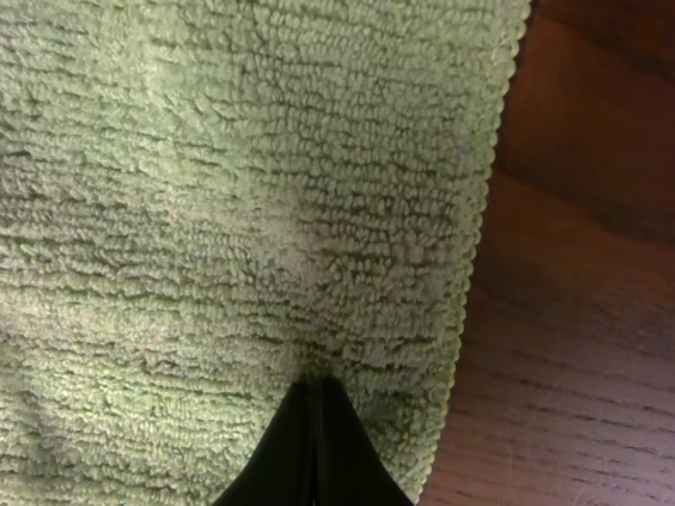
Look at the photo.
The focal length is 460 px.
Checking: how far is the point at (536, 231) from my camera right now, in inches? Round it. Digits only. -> 3
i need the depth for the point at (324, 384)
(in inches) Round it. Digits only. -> 4
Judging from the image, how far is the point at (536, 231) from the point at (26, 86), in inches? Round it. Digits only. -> 4
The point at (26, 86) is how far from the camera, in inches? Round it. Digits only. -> 3
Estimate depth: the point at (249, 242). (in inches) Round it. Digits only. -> 3
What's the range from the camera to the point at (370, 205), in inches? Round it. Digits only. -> 3
